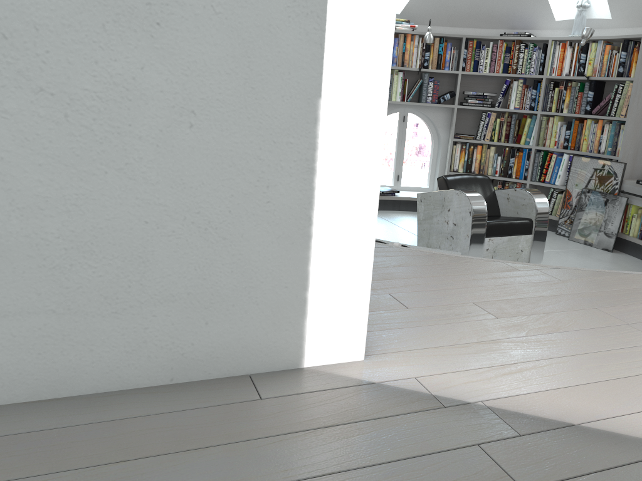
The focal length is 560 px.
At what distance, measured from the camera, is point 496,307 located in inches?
71.1

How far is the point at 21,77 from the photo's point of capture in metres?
0.98

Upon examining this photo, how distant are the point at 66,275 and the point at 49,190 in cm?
17

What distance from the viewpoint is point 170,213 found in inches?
44.5

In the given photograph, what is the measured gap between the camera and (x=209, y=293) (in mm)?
1202

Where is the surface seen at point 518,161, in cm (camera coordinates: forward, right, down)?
(630, 224, -70)

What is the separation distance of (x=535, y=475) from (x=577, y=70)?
569 cm

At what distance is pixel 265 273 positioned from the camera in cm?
124

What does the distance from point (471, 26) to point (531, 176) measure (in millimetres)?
1883

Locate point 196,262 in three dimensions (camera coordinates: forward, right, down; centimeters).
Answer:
(118, -26, 8)

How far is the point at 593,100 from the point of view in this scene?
5.72m

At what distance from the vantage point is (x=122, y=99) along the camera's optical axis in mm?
1048

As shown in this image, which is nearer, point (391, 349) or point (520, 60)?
point (391, 349)

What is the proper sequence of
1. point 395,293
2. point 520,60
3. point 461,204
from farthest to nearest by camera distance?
point 520,60 → point 461,204 → point 395,293

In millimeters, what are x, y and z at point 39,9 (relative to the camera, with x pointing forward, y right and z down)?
(966, -489, -374)

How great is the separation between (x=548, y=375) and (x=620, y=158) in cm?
481

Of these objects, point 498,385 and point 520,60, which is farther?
point 520,60

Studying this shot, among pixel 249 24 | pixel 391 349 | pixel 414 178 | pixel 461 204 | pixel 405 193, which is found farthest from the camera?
pixel 414 178

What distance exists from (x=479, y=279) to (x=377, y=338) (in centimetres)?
73

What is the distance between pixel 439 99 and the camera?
6.43 m

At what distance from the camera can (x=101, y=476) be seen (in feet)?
3.03

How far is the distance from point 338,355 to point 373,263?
86cm

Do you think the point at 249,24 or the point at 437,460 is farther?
the point at 249,24
